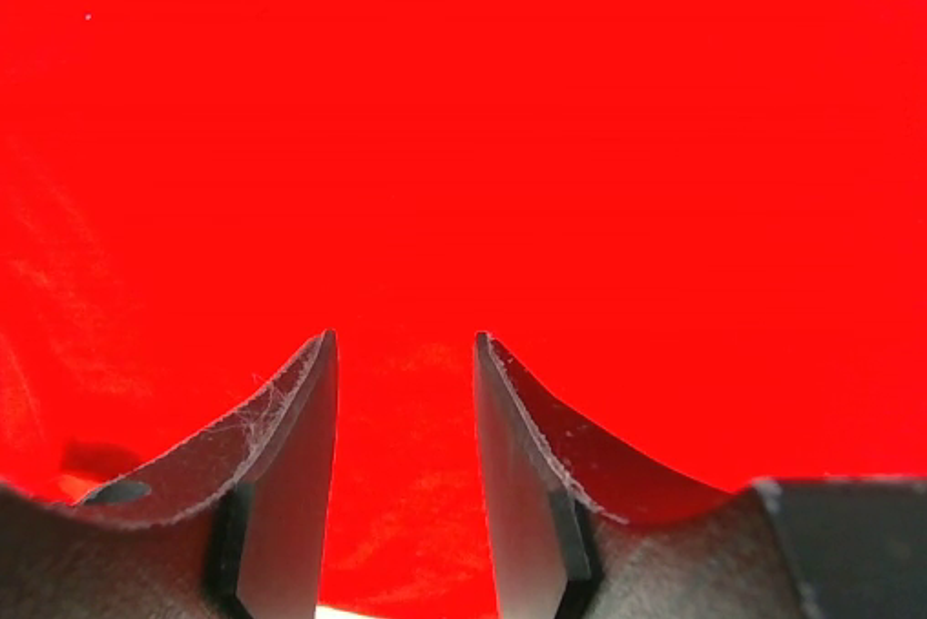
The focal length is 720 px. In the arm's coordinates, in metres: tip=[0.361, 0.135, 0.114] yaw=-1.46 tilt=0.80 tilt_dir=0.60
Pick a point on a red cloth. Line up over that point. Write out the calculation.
Red cloth: at (612, 94)
Where the gripper would land: (536, 268)
Offset right in the image: about 0.022 m
Offset up in the image: about 0.057 m
Image right, in the arm's axes = (cos(yaw), sin(yaw)) = (cos(-1.46), sin(-1.46)) = (0.111, -0.994)
Image up, in the arm's axes = (-sin(yaw), cos(yaw)) = (0.994, 0.111)
Move = offset right * image right + offset up * image up = 0.022 * (0.111, -0.994) + 0.057 * (0.994, 0.111) = (0.059, -0.016) m
Goal = tip + move = (0.361, 0.135) + (0.059, -0.016) = (0.420, 0.119) m
Distance to move = sqrt(0.059^2 + (-0.016)^2) = 0.061 m
Lined up before moving (within 0.02 m)? 0.061 >= 0.02, so no
